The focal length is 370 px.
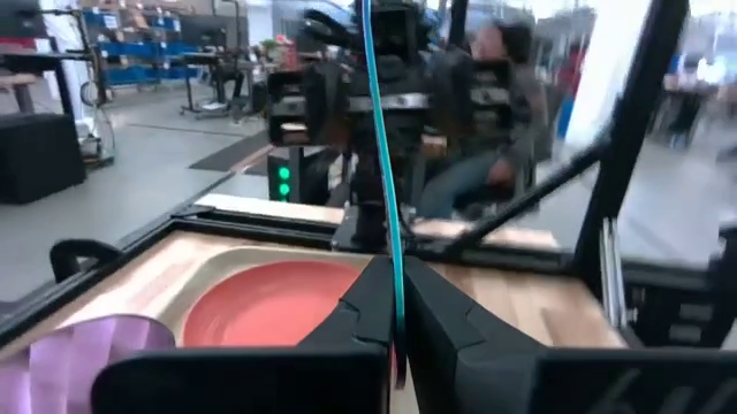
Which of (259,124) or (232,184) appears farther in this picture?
(259,124)

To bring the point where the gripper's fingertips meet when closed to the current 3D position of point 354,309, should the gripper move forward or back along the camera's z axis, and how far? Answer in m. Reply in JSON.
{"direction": "back", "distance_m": 0.038}

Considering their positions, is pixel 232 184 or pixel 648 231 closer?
pixel 648 231

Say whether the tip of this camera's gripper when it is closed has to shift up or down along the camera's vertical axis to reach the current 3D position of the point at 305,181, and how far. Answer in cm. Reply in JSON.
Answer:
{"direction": "up", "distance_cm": 16.9}

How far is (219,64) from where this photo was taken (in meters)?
5.37

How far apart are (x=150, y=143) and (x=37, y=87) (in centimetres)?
104.9

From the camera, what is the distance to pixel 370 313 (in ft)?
0.23

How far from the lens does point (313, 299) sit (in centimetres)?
50.7

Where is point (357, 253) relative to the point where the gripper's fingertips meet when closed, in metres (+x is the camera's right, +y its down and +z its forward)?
(-0.033, 0.054, 0.518)

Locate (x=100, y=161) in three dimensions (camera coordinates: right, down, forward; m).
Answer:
(-2.573, -0.460, 3.515)

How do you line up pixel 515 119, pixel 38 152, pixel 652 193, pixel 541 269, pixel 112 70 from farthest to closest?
pixel 112 70, pixel 652 193, pixel 38 152, pixel 541 269, pixel 515 119

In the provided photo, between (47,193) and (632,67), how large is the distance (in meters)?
3.57

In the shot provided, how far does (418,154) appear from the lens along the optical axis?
10.43 inches

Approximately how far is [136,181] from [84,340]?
3470 millimetres

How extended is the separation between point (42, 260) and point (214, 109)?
3.96 meters

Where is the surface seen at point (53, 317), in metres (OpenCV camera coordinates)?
(-0.400, 0.136, 0.464)

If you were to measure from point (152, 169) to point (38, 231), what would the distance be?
126.2 cm

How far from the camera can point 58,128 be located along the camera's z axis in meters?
2.80

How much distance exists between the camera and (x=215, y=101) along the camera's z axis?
5559 mm

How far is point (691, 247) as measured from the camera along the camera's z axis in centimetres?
248.1

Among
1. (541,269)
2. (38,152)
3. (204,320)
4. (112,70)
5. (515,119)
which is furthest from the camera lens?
(112,70)

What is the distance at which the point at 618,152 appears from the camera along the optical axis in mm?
532

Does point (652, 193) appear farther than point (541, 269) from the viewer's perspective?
Yes

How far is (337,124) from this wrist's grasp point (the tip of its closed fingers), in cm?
17.5

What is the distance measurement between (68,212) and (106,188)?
0.47 meters

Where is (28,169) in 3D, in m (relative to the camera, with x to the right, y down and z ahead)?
(-2.416, -0.283, 2.600)

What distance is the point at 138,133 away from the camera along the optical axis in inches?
177.59
